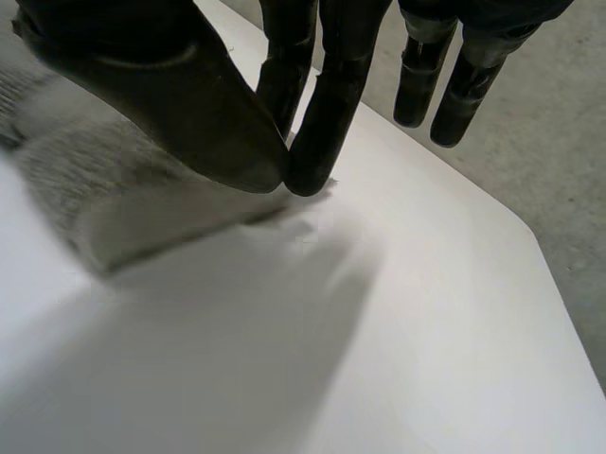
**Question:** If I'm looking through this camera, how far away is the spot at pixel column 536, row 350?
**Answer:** 0.290 meters from the camera.

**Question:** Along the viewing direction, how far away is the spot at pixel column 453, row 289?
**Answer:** About 0.281 meters from the camera.

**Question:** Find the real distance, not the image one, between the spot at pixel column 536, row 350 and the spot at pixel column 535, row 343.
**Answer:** 0.008 meters

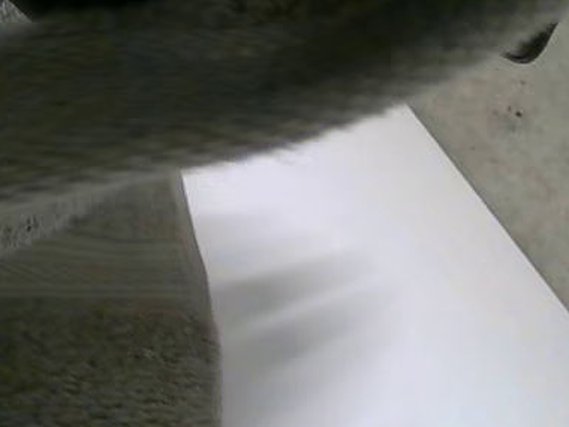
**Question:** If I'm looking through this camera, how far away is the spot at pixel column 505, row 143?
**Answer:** 0.557 meters from the camera.

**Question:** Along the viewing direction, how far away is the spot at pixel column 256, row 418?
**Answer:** About 0.227 meters from the camera.

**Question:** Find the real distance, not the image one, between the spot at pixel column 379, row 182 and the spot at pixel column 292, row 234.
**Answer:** 0.139 meters

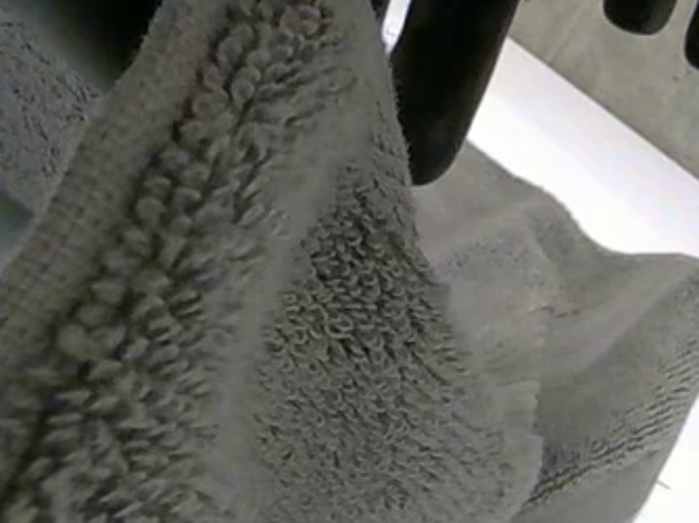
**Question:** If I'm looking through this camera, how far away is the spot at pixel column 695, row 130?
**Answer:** 0.666 meters from the camera.

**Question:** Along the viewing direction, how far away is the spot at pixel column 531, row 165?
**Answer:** About 0.503 meters from the camera.

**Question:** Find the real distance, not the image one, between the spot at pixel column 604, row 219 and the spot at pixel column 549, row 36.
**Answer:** 0.308 meters

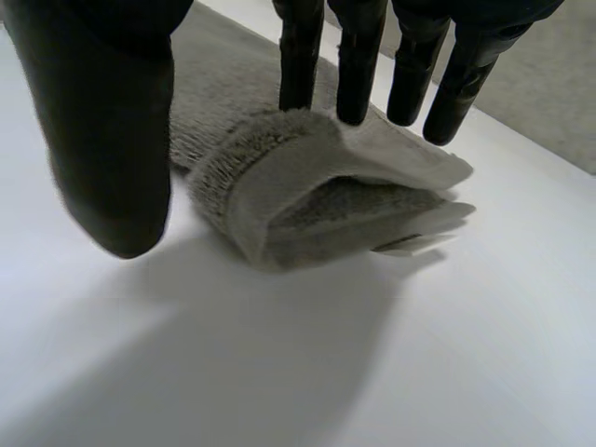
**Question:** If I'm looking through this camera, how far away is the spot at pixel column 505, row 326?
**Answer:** 0.189 meters from the camera.

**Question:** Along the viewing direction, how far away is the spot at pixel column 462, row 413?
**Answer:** About 0.148 meters from the camera.

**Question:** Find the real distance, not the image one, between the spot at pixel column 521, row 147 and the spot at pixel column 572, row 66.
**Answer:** 0.141 meters

